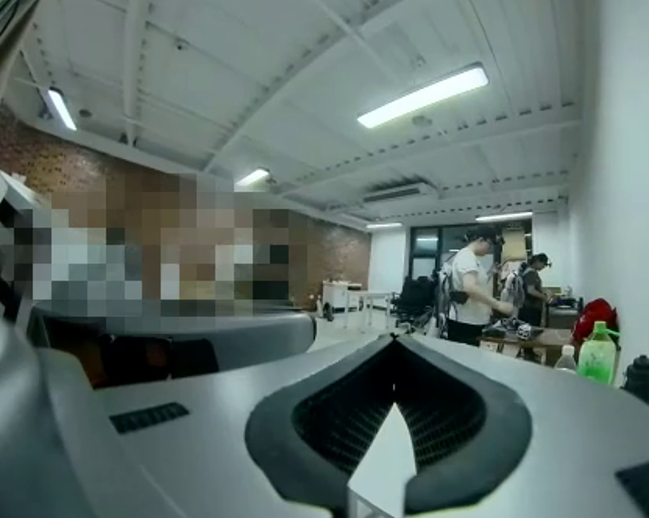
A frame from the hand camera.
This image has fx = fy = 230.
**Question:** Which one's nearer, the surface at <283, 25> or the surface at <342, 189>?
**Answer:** surface at <283, 25>

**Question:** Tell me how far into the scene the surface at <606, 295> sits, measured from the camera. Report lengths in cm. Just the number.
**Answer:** 102

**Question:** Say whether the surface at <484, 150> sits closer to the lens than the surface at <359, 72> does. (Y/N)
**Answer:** N

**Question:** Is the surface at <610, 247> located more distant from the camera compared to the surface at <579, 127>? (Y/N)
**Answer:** N

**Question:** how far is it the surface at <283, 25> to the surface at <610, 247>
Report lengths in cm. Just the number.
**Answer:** 308

